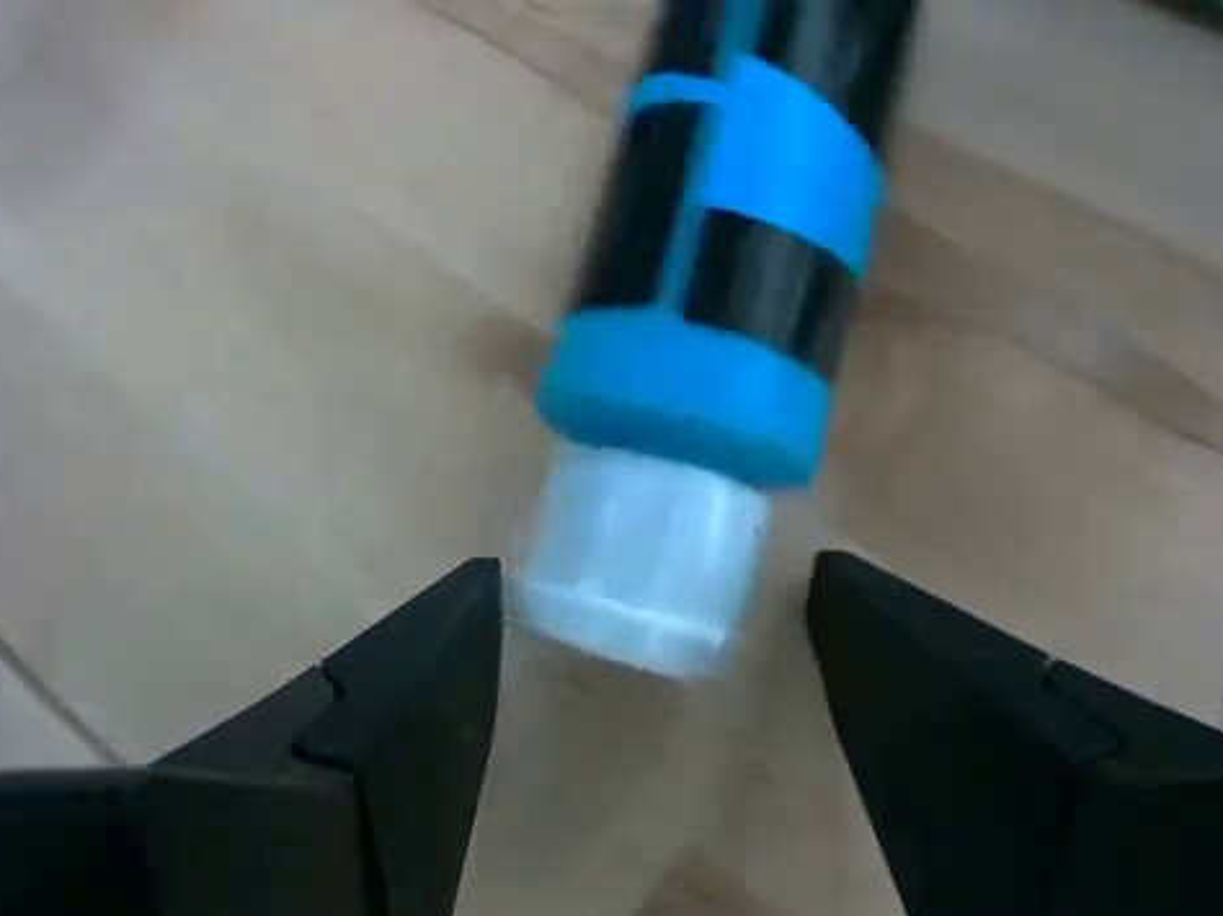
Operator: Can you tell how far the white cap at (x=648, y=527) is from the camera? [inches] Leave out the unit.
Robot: 3
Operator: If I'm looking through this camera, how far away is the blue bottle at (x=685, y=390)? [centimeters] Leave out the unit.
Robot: 9
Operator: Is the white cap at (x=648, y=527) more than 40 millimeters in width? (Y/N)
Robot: N
